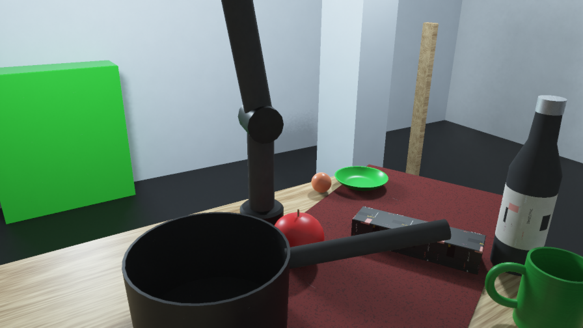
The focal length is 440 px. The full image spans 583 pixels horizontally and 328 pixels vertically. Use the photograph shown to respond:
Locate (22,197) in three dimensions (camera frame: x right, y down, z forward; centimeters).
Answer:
(-142.3, 17.7, 233.6)

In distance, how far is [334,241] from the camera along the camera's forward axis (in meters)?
0.46

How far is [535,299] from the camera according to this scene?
1.534ft

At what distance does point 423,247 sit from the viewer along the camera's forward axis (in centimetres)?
60.5

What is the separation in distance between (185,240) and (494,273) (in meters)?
0.36

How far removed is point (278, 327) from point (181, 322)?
10.5 centimetres

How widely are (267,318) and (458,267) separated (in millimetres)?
299

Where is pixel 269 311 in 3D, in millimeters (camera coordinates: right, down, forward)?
(-21, 141, 422)

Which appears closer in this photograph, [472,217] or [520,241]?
[520,241]

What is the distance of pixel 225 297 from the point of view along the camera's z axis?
528 millimetres

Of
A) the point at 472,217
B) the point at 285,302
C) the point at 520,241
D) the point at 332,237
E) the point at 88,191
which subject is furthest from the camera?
the point at 88,191

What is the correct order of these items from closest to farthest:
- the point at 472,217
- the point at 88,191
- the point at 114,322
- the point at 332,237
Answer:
the point at 114,322
the point at 332,237
the point at 472,217
the point at 88,191

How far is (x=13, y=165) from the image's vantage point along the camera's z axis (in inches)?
89.19

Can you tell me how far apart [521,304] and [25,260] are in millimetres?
630

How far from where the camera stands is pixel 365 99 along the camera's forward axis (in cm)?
202.7

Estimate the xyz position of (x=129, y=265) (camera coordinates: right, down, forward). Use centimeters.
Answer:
(-16.7, 10.5, 45.7)

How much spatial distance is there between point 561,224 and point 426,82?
1.06m

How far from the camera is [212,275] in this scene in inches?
22.19

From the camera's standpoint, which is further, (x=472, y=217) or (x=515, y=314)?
(x=472, y=217)

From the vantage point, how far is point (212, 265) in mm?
559

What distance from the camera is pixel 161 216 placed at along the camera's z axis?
2.44 meters

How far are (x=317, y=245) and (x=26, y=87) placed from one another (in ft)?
7.32

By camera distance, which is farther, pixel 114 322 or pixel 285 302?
pixel 114 322
